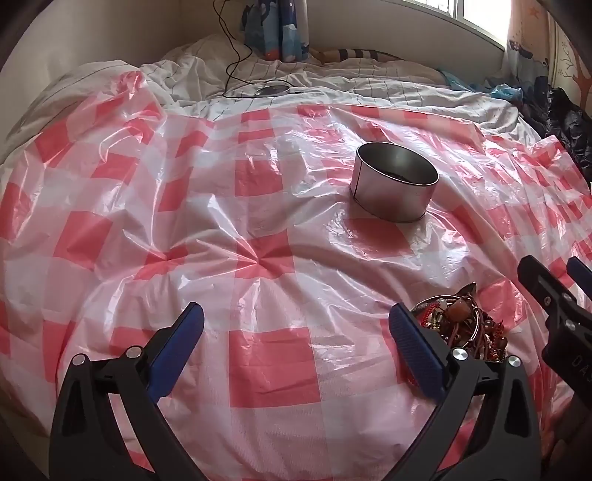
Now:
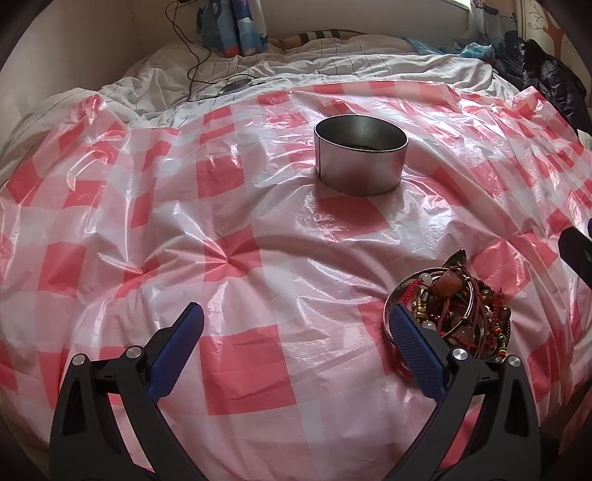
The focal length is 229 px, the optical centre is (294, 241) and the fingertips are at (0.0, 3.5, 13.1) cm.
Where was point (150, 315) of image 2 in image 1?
[177, 302]
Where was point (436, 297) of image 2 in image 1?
[447, 321]
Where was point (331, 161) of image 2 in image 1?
[367, 185]
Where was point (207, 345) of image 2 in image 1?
[237, 339]
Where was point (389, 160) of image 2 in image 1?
[420, 193]
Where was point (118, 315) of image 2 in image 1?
[140, 296]
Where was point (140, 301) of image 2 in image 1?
[166, 287]
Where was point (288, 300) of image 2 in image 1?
[319, 306]
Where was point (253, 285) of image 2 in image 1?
[285, 288]
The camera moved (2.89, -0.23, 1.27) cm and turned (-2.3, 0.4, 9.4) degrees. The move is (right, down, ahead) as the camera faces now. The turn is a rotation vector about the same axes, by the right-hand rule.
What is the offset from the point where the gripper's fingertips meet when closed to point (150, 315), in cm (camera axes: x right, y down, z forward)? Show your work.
In image 1: (177, 302)
Lens distortion: too large to triangulate
Depth ≈ 15.3 cm
Right of the camera ≈ -11.7 cm
Down from the camera ≈ 6.1 cm
Offset = (right, down, depth) - fingertips = (-11.7, 6.1, 15.3) - (0.0, 3.5, 13.1) = (-11.7, 2.6, 2.2) cm
Would the fingertips close on that exact spot? no
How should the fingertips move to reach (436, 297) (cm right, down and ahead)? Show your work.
In image 1: (447, 321)
Lens distortion: too large to triangulate
Depth ≈ 12.8 cm
Right of the camera ≈ 9.6 cm
Down from the camera ≈ 3.8 cm
Offset = (right, down, depth) - fingertips = (9.6, 3.8, 12.8) - (0.0, 3.5, 13.1) = (9.6, 0.3, -0.3) cm
Would the fingertips close on that exact spot? no
